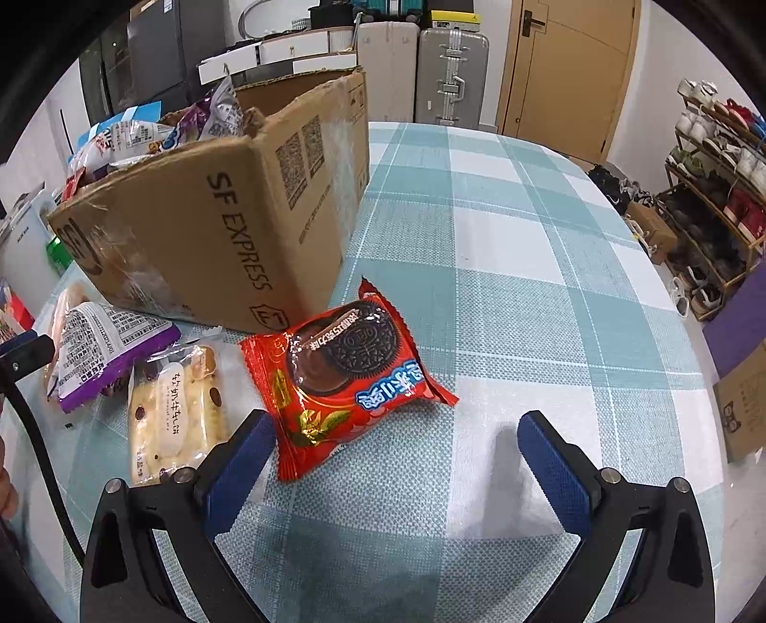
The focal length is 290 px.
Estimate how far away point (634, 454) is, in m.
0.104
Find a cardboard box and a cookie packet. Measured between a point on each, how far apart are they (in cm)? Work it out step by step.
Cardboard box: at (230, 232), depth: about 8.1 cm
Cookie packet: at (328, 377), depth: about 9.9 cm
Gap in the image plane: about 5.7 cm
Depth gap = 9.9 - 8.1 = 1.8 cm
Total distance = sqrt(gap in the image plane^2 + depth gap^2) = sqrt(5.7^2 + 1.8^2) = 6.0 cm
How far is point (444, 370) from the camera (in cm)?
13.4
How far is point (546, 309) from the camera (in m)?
0.157
